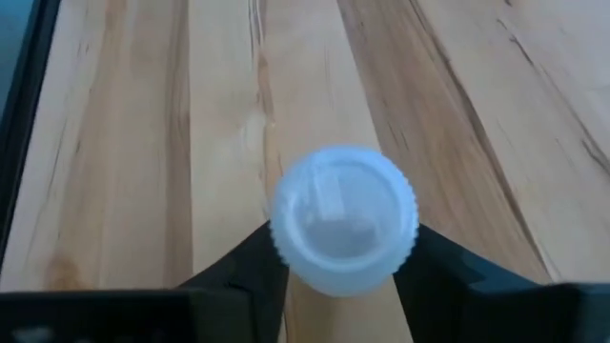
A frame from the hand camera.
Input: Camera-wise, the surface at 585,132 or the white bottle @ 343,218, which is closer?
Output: the white bottle @ 343,218
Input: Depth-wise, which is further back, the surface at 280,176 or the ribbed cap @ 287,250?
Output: the surface at 280,176
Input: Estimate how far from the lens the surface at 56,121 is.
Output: 16.9 cm
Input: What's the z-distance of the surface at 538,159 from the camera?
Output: 12.1 cm
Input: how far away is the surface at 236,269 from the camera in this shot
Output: 6.5 cm
